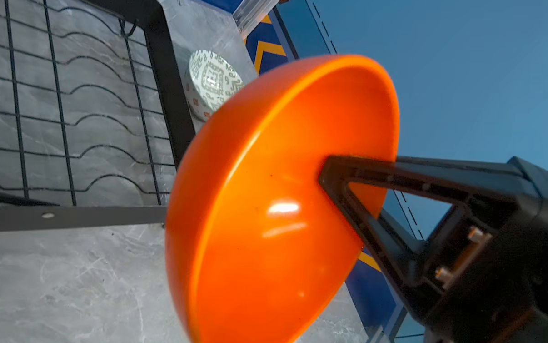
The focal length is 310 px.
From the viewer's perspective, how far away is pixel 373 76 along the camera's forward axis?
0.110m

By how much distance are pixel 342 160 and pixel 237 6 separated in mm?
710

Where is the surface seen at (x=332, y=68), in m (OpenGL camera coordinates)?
(0.017, 0.027, -0.092)

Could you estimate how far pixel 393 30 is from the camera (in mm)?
602

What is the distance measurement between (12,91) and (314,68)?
13.41 inches

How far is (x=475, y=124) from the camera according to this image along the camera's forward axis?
1.760 ft

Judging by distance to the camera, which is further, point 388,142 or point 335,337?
point 335,337

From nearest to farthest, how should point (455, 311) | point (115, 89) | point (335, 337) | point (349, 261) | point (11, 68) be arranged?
point (455, 311)
point (349, 261)
point (11, 68)
point (115, 89)
point (335, 337)

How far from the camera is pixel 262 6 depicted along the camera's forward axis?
0.739 metres

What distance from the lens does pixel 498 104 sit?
0.517 metres

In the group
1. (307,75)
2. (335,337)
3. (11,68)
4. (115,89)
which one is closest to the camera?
(307,75)

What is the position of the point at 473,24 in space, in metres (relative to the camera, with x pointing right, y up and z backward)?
(0.318, 0.216, -0.532)

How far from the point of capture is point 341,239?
0.166 meters

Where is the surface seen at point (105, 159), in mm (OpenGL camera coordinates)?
(-193, 12, -340)

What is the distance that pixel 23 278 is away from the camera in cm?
24.4

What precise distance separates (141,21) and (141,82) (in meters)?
0.087

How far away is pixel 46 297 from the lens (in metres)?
0.249

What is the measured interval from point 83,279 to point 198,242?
0.269 m

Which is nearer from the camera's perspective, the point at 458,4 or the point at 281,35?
the point at 458,4

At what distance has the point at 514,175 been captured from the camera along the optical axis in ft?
0.434

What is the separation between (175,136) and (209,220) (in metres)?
0.341

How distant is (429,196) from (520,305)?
0.147ft

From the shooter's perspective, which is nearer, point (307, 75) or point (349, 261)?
point (307, 75)
